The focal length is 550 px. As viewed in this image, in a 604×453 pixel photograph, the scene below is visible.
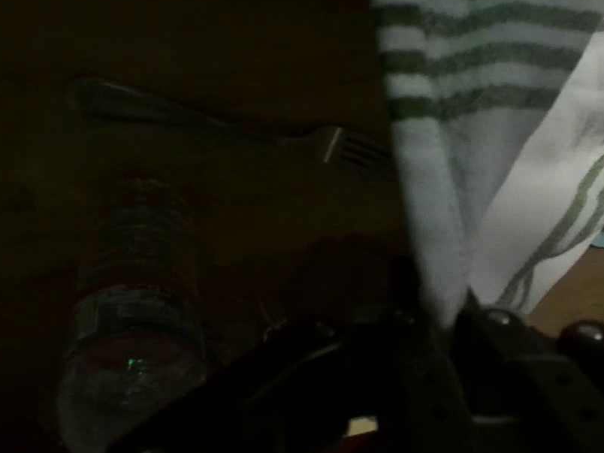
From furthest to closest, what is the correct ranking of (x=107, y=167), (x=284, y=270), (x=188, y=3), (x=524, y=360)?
(x=284, y=270), (x=107, y=167), (x=188, y=3), (x=524, y=360)

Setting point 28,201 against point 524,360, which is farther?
point 28,201

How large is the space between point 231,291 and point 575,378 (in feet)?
1.084

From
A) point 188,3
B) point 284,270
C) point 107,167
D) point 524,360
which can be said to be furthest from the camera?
point 284,270

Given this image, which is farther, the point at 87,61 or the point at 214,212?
the point at 214,212

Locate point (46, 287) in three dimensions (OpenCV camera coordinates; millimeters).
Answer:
(-171, 41, 375)

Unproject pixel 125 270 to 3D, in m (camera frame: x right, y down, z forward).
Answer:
(-0.084, 0.021, 0.264)

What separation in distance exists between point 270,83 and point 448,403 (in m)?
0.260

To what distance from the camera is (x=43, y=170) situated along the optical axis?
0.325 meters

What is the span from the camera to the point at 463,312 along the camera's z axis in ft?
0.438

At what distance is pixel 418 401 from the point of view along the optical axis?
90 millimetres

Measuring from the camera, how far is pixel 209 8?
291 millimetres

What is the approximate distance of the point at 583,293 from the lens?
0.501 meters

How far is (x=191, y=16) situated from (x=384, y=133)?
0.138m

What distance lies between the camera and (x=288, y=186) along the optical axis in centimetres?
36.4

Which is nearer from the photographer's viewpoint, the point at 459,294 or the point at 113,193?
the point at 459,294

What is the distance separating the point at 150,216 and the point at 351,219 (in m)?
0.144

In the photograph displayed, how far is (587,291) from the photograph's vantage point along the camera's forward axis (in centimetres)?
49.9

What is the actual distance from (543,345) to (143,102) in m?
0.258

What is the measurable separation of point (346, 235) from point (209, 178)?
110mm

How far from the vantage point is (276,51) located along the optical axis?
1.020 feet

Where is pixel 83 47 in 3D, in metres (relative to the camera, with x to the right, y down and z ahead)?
(-0.113, -0.092, 0.290)

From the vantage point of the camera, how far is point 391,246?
415mm
